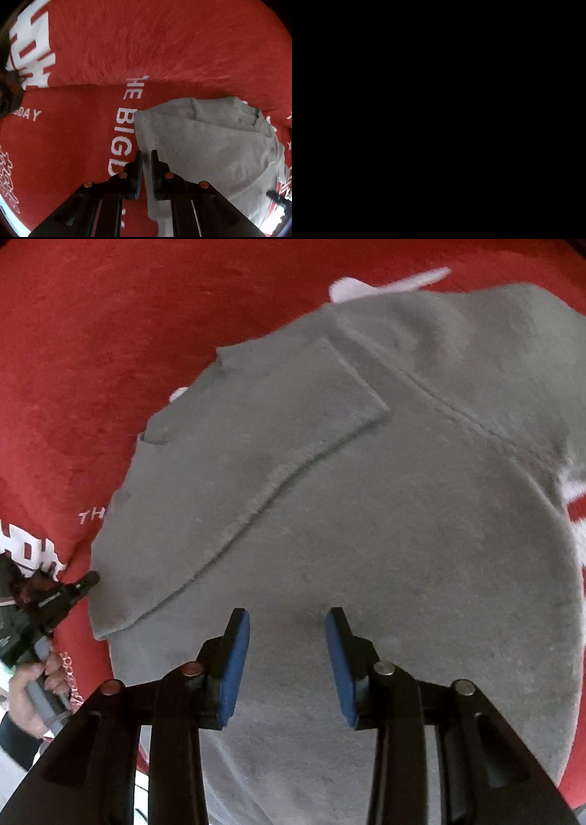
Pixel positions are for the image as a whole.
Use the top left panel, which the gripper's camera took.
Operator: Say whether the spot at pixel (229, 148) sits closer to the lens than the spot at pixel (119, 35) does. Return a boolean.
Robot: false
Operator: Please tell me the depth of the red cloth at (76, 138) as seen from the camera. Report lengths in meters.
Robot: The image puts the red cloth at (76, 138) at a depth of 0.158 meters.
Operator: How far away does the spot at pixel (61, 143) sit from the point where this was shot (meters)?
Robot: Seen from the camera, the spot at pixel (61, 143) lies at a depth of 0.146 meters.
